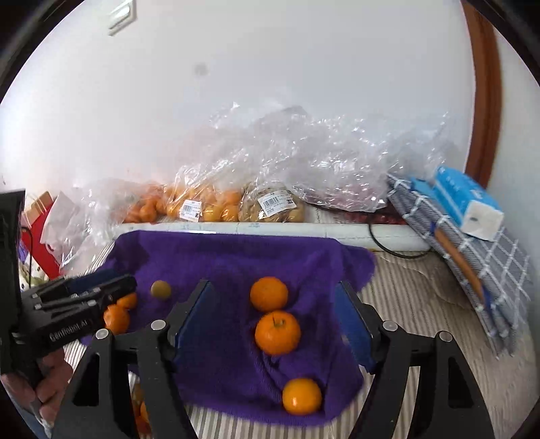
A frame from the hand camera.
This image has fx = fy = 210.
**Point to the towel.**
(236, 263)

